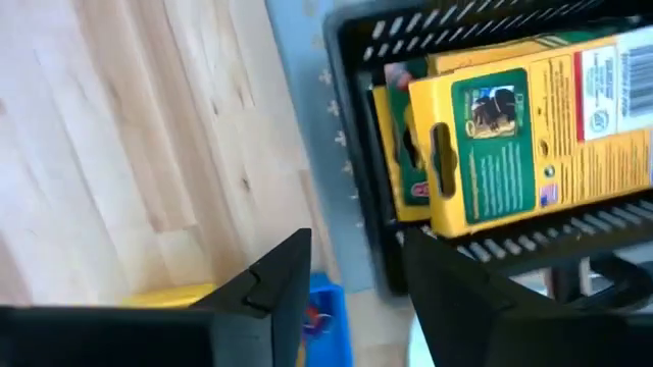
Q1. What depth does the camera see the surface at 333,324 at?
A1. 35.0 cm

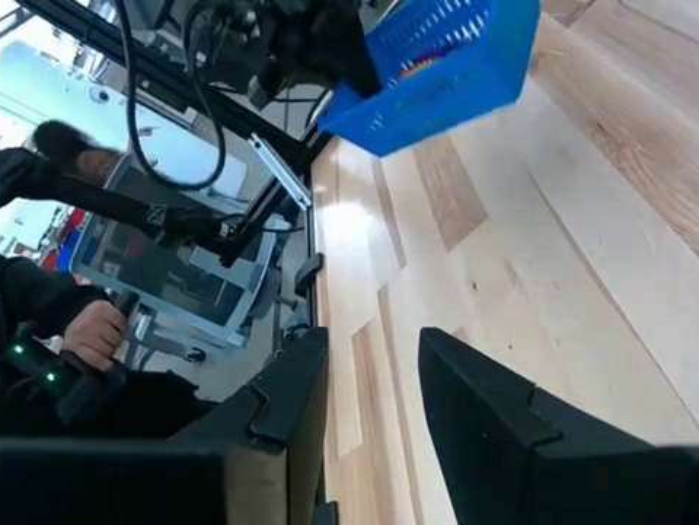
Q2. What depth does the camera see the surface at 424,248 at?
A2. 43.4 cm

